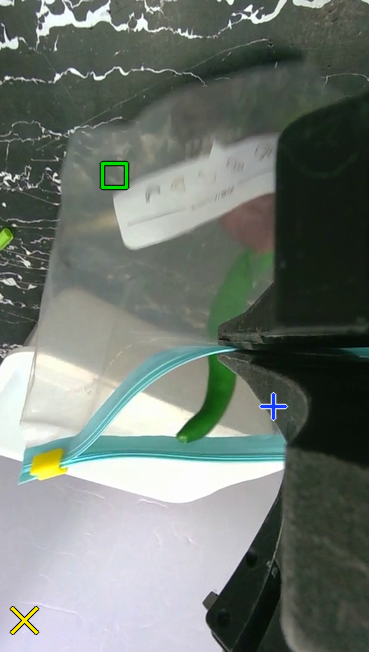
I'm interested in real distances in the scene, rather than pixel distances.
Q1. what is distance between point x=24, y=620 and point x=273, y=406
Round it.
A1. approx. 76 cm

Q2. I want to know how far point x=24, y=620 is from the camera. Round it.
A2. approx. 60 cm

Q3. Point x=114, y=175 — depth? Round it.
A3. approx. 36 cm

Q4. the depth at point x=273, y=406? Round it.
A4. approx. 9 cm

